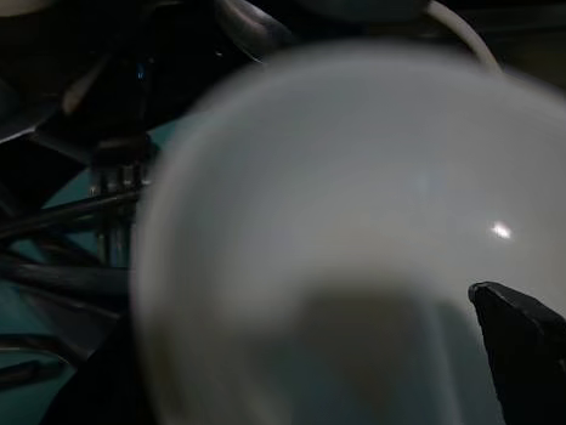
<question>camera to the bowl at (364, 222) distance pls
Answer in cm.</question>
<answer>15 centimeters.</answer>
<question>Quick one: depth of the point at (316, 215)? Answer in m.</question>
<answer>0.14 meters.</answer>
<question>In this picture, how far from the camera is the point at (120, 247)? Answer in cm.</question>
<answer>17 centimeters.</answer>
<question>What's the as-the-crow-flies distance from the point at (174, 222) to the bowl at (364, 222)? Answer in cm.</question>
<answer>7 centimeters.</answer>
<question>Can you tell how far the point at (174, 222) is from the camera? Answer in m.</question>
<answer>0.10 meters.</answer>
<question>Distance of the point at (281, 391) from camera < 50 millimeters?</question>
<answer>No.</answer>
